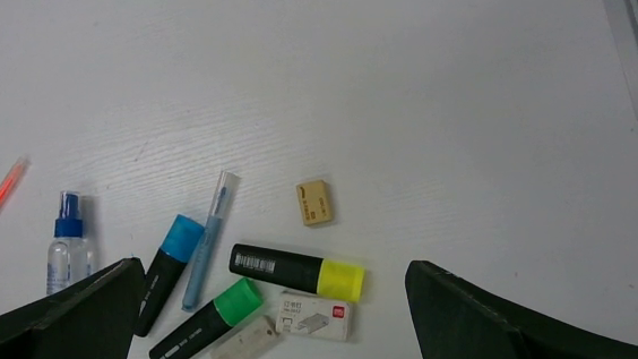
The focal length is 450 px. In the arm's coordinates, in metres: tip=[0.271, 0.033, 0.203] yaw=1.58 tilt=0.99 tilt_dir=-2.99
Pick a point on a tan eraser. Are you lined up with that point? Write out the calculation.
Tan eraser: at (315, 203)
Spot straight below the gripper: (330, 263)
Gap right in the picture ≈ -0.011 m
Gap up in the picture ≈ 0.046 m
Picture right, in the arm's axes = (cos(yaw), sin(yaw)) = (cos(1.58), sin(1.58)) = (-0.009, 1.000)
Picture up, in the arm's axes = (-sin(yaw), cos(yaw)) = (-1.000, -0.009)
Move = gap right × picture right + gap up × picture up = -0.011 × (-0.009, 1.000) + 0.046 × (-1.000, -0.009) = (-0.046, -0.011) m
Target = tip + move = (0.271, 0.033) + (-0.046, -0.011) = (0.225, 0.022) m
Distance to move = √((-0.046)² + (-0.011)²) = 0.047 m
Lined up (within 0.02 m)? 0.047 ≥ 0.02, so no
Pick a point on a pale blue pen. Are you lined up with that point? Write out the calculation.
Pale blue pen: at (226, 182)
Spot straight below the gripper: (330, 263)
Gap right in the picture ≈ -0.084 m
Gap up in the picture ≈ 0.066 m
Picture right, in the arm's axes = (cos(yaw), sin(yaw)) = (cos(1.58), sin(1.58)) = (-0.009, 1.000)
Picture up, in the arm's axes = (-sin(yaw), cos(yaw)) = (-1.000, -0.009)
Move = gap right × picture right + gap up × picture up = -0.084 × (-0.009, 1.000) + 0.066 × (-1.000, -0.009) = (-0.065, -0.085) m
Target = tip + move = (0.271, 0.033) + (-0.065, -0.085) = (0.206, -0.052) m
Distance to move = √((-0.065)² + (-0.085)²) = 0.107 m
Lined up (within 0.02 m)? 0.107 ≥ 0.02, so no
